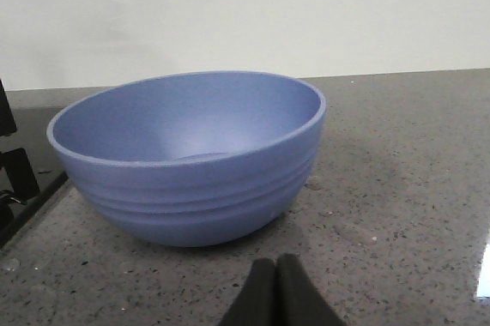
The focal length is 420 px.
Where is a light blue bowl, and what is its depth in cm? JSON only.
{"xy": [190, 152], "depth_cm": 31.2}
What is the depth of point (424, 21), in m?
0.535
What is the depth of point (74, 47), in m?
0.534
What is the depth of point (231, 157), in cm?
17.5
